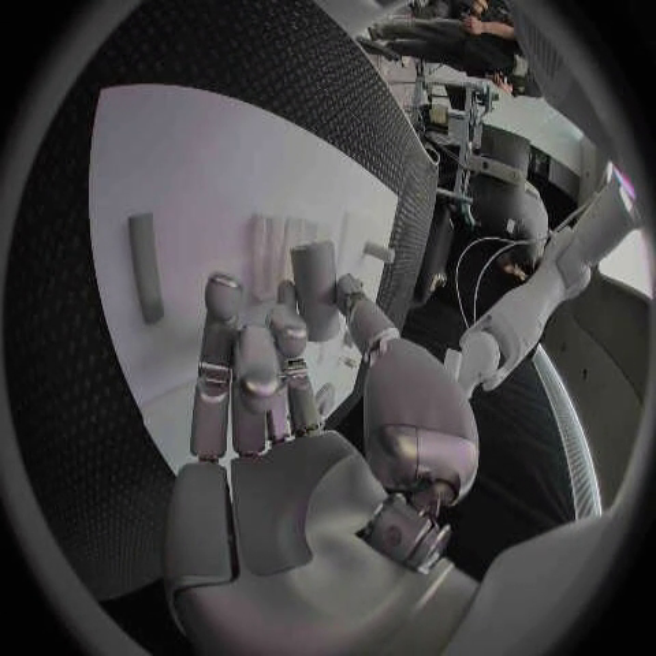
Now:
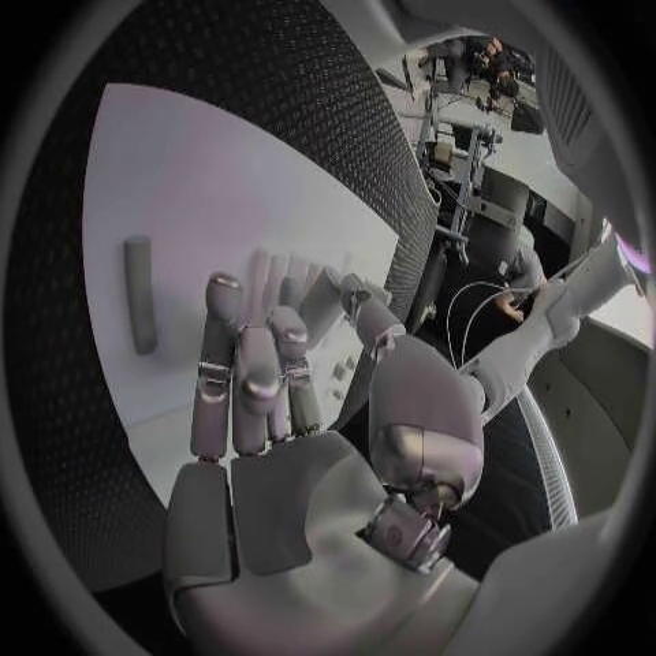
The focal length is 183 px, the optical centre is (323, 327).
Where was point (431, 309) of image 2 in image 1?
[440, 277]
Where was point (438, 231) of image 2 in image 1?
[440, 194]
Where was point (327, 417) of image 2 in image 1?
[342, 388]
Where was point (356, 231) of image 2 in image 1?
[351, 192]
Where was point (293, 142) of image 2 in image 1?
[279, 112]
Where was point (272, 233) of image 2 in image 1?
[266, 198]
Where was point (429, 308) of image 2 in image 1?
[439, 275]
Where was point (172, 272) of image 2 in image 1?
[174, 245]
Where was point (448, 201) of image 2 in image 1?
[449, 163]
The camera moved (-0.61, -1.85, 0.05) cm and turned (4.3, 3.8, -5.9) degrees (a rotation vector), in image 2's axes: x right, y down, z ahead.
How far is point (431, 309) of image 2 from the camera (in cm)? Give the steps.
Same point in image 1: (440, 277)
Lens distortion: too large to triangulate
Depth ≈ 132.2 cm
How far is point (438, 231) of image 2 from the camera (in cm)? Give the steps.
Same point in image 1: (440, 194)
Lens distortion: too large to triangulate
Depth ≈ 94.9 cm
